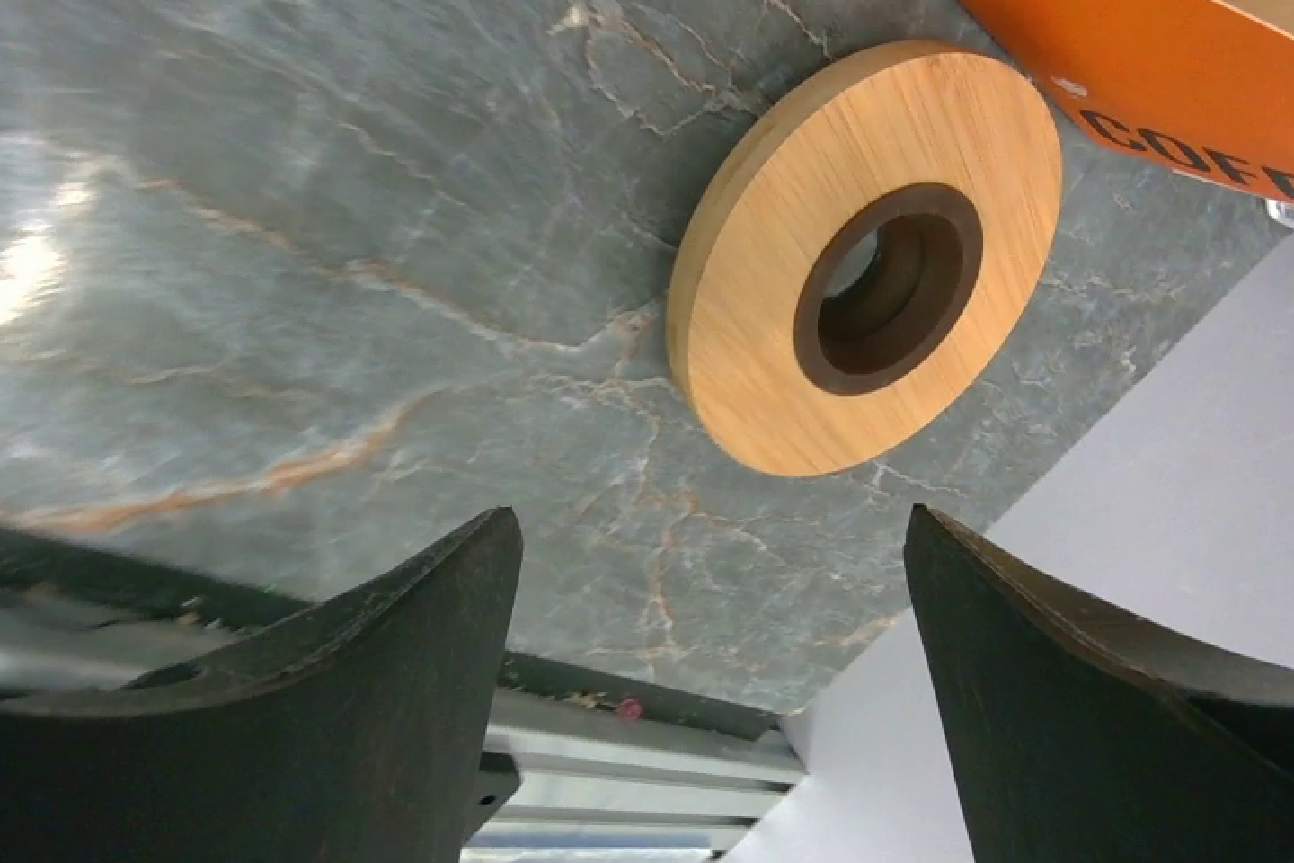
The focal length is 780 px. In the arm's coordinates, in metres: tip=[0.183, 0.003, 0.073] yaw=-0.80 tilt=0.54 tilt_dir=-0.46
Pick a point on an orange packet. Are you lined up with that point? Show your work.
Orange packet: pixel (1221, 90)
Spot straight below the gripper: (570, 342)
Offset right in the image ~ 0.123 m
Offset up in the image ~ 0.062 m
Image right, in the arm's axes = (cos(yaw), sin(yaw)) = (cos(-0.80), sin(-0.80)) = (0.697, -0.717)
Image up, in the arm's axes = (-sin(yaw), cos(yaw)) = (0.717, 0.697)
Move = offset right * image right + offset up * image up = 0.123 * (0.697, -0.717) + 0.062 * (0.717, 0.697) = (0.130, -0.045) m
New position = tip + move = (0.183, 0.003) + (0.130, -0.045) = (0.313, -0.042) m
Length of the move = sqrt(0.130**2 + (-0.045)**2) = 0.138 m
Lined up (within 0.02 m)? 0.138 >= 0.02, so no
